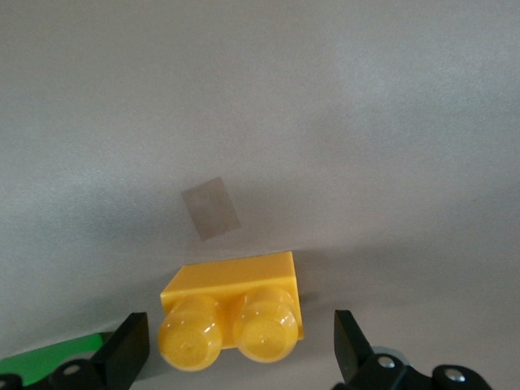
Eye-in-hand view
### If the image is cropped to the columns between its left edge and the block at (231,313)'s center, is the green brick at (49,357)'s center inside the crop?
yes

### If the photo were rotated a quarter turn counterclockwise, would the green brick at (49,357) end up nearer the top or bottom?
bottom

